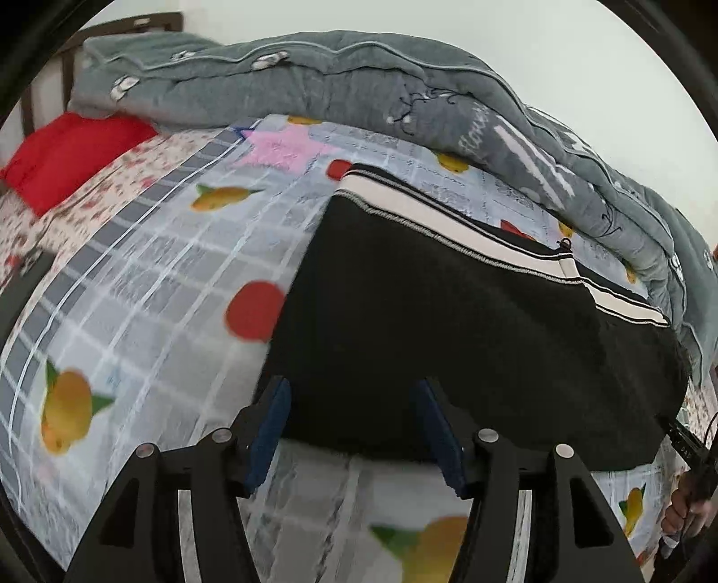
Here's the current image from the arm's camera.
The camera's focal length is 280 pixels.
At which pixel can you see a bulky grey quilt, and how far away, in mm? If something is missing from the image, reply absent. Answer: 359,85, 339 mm
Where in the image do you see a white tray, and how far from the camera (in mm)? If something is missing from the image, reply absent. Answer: absent
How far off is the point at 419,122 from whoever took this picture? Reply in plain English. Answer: The depth is 348 mm.
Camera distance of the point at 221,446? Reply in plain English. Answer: It's 67 mm away.
